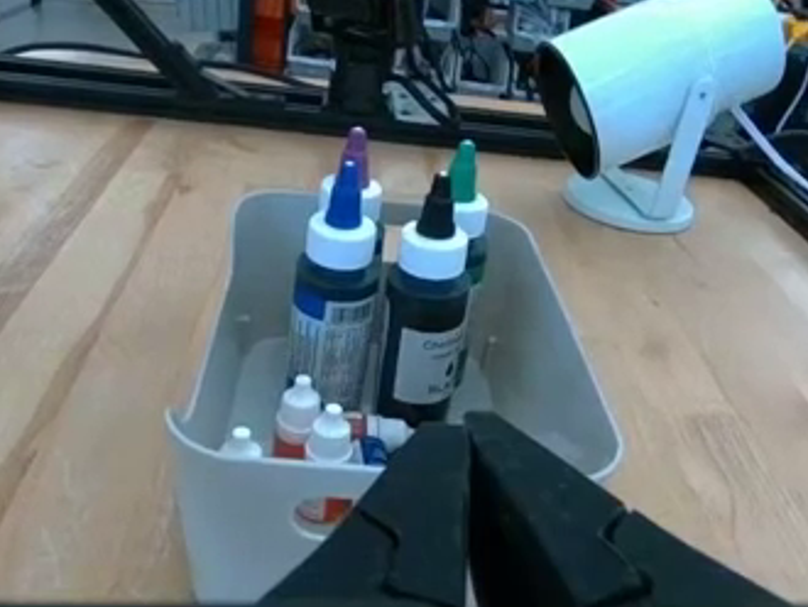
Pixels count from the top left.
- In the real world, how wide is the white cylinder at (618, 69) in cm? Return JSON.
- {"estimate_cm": 8.2}
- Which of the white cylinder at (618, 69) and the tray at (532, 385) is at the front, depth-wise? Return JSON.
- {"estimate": "tray"}
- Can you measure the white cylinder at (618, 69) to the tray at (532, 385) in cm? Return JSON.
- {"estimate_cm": 29.3}
